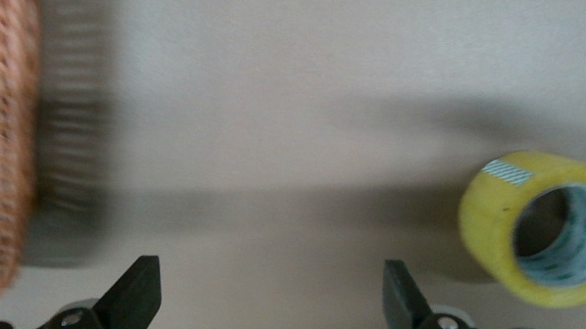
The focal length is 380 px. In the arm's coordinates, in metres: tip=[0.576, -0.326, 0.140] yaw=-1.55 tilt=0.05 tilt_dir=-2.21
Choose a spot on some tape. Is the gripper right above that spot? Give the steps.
Tape: at (538, 225)
Where the gripper would land: (276, 194)
Offset right in the image ≈ 0.220 m
Offset up in the image ≈ -0.037 m
Image right, in the arm's axes = (cos(yaw), sin(yaw)) = (cos(-1.55), sin(-1.55)) = (0.021, -1.000)
Image up, in the arm's axes = (-sin(yaw), cos(yaw)) = (1.000, 0.021)
Move = offset right × image right + offset up × image up = 0.220 × (0.021, -1.000) + (-0.037) × (1.000, 0.021) = (-0.032, -0.221) m
Goal = tip + move = (0.576, -0.326) + (-0.032, -0.221) = (0.544, -0.547) m
Length of the move = √((-0.032)² + (-0.221)²) = 0.223 m
Lined up (within 0.02 m)? 0.223 ≥ 0.02, so no
